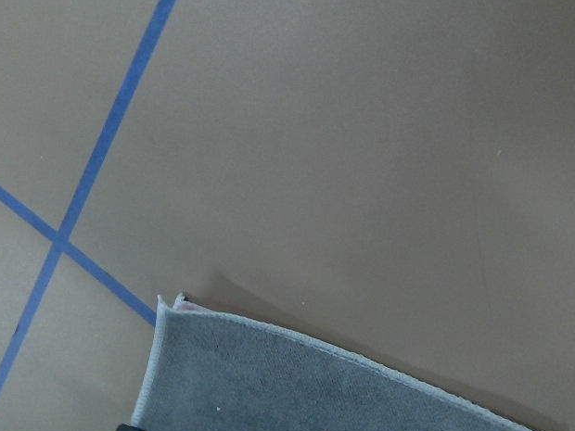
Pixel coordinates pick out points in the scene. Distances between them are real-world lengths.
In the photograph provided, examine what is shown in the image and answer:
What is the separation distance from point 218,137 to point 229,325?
0.118m

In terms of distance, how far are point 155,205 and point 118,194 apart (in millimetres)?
29

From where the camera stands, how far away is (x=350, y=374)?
0.835 ft

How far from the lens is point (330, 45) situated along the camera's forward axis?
0.229 metres

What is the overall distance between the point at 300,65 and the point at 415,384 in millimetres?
191

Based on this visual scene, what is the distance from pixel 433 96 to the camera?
0.219m

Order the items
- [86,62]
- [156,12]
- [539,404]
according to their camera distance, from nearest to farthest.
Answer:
[539,404] < [156,12] < [86,62]

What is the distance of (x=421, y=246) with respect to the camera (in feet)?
0.769

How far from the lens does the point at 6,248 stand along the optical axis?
0.329m

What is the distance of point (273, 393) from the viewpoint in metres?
0.271

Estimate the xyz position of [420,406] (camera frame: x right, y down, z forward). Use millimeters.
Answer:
(76, 109, 244)

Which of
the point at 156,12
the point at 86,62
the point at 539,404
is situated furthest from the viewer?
the point at 86,62

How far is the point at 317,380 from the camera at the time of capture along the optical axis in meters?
0.261

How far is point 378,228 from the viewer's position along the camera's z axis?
240mm

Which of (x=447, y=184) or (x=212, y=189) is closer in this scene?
(x=447, y=184)

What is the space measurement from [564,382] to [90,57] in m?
0.337

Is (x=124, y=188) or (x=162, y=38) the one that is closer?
(x=162, y=38)

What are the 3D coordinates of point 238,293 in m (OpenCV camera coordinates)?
(-0.031, 0.050, 0.273)

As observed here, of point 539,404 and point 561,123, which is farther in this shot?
point 539,404

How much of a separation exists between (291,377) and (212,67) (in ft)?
0.637

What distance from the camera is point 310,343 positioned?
260 mm

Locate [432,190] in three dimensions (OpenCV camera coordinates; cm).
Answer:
(7.7, -1.3, 22.7)

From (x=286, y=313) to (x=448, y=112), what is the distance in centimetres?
14.9
